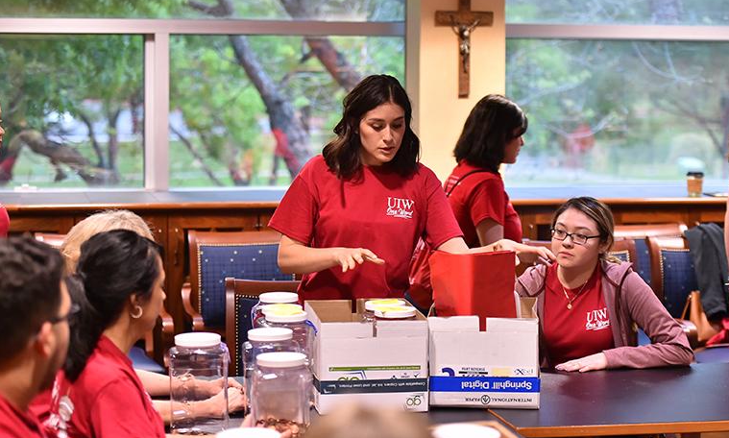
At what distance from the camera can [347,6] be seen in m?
6.09

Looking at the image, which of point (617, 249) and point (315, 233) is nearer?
point (315, 233)

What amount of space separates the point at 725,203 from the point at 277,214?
3.39 meters

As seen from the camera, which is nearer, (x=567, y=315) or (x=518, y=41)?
(x=567, y=315)

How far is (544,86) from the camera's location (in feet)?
20.8

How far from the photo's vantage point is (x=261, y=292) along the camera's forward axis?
3698mm

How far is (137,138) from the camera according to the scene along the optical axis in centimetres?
594

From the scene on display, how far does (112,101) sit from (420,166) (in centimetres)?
303

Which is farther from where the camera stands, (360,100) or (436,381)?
(360,100)

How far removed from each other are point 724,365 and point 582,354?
427 millimetres

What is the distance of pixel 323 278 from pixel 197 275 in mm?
1472

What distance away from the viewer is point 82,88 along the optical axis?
228 inches

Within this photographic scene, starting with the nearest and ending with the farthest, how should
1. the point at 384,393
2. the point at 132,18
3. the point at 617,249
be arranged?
the point at 384,393
the point at 617,249
the point at 132,18

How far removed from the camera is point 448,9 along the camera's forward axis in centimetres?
578

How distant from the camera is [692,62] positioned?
21.4ft

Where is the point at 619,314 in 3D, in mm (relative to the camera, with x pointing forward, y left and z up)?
(3261, -804, -301)

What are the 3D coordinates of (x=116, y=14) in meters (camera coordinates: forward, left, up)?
(5.80, 1.38, 1.14)

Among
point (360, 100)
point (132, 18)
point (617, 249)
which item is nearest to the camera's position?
point (360, 100)

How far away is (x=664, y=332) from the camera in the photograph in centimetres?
316

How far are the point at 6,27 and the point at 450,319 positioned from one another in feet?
12.8

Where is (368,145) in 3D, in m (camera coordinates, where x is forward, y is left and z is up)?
(3.22, -0.01, 0.23)

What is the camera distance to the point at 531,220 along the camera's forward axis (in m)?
5.65

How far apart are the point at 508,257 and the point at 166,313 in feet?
7.37
